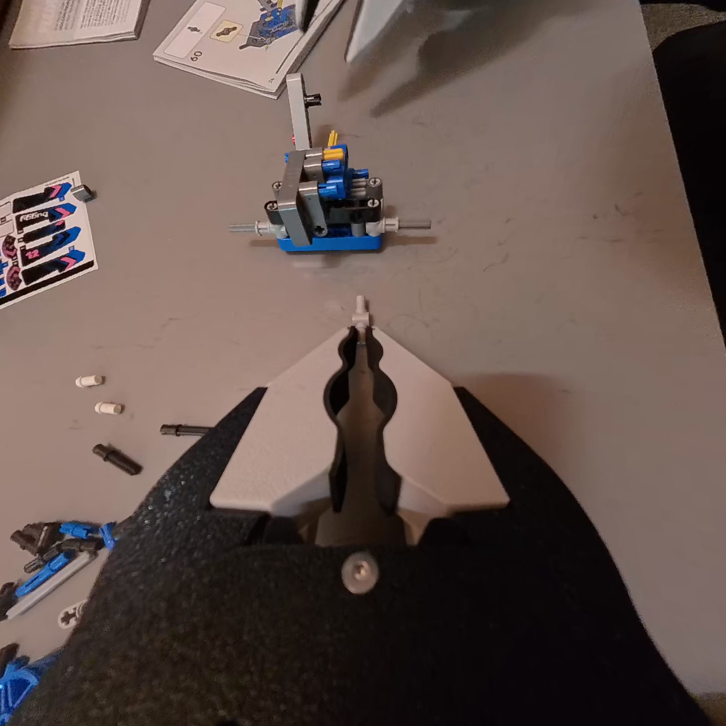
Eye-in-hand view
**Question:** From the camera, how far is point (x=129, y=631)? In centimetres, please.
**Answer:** 4.4 centimetres

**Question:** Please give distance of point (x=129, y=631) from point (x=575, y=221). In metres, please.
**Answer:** 0.218 metres

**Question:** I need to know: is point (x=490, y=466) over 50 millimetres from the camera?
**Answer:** Yes

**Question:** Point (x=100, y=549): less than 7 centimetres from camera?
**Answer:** No

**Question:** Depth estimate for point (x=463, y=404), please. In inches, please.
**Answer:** 3.6 inches

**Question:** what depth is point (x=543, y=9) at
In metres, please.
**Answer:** 0.199 metres

